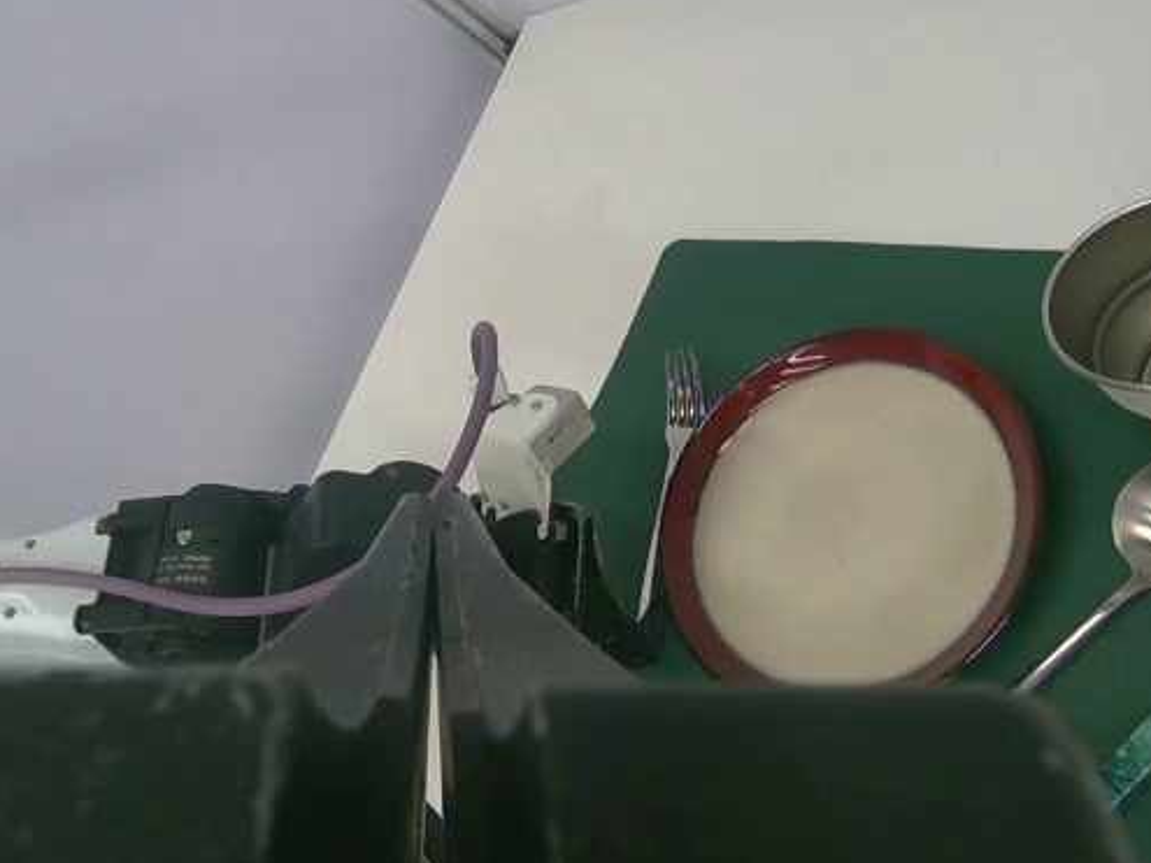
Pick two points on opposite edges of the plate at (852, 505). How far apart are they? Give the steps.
Actual size: about 19.6 cm
Edges: (667, 498), (1041, 515)
Size in pixels = sqrt((1041 - 667)^2 + (515 - 498)^2) = 374 px
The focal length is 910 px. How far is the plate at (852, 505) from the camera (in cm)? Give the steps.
Distance from the camera = focal length * actual size / size in pixels = 910 * 19.6 / 374 = 47.7 cm
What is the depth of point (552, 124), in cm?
85.9
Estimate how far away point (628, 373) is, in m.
0.634
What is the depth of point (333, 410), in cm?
104.7
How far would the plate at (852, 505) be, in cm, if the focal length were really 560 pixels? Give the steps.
Distance from the camera = focal length * actual size / size in pixels = 560 * 19.6 / 374 = 29.3 cm
